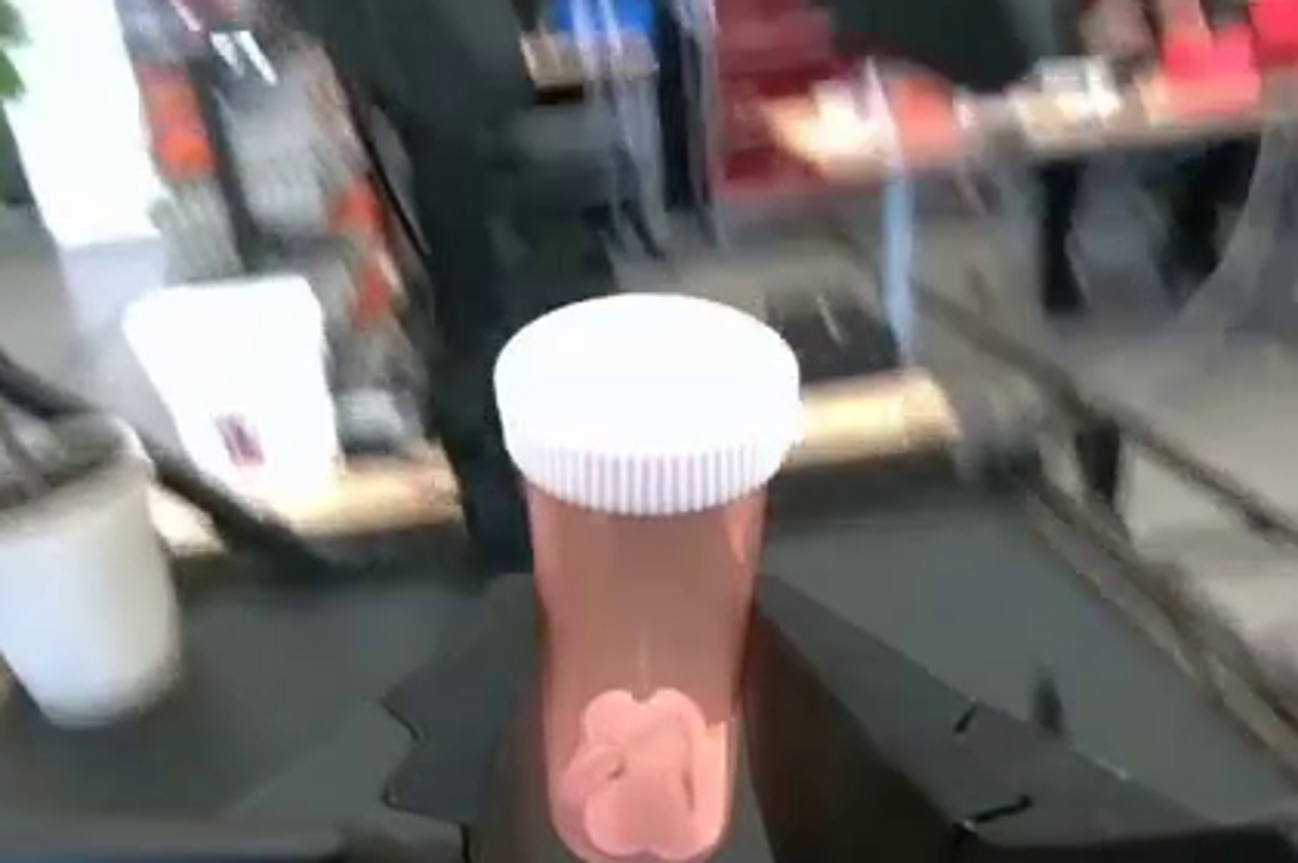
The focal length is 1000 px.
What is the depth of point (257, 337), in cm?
233.8
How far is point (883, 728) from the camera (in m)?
0.07
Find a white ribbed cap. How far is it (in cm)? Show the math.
Pixel: (645, 380)
Opposite edges: (502, 423), (796, 386)
Span in pixels = sqrt((796 - 502)^2 + (423 - 386)^2) = 296 px
True span: about 2.5 cm
Distance = focal length * true span / span in pixels = 1000 * 2.5 / 296 = 8.4 cm
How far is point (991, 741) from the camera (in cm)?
6.7
